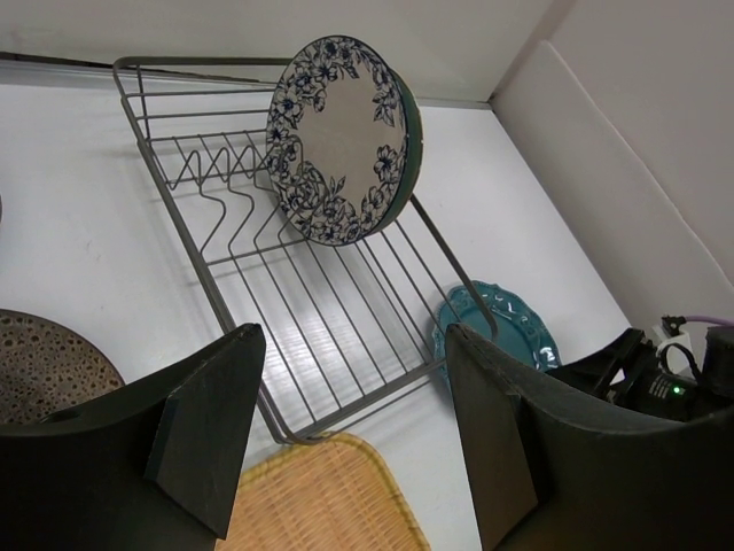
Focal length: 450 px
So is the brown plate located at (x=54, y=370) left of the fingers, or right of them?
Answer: Left
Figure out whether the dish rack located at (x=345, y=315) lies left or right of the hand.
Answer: Left
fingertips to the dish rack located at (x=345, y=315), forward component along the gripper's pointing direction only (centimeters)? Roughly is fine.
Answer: ~22 centimeters
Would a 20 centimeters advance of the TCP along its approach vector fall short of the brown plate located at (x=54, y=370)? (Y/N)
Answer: N
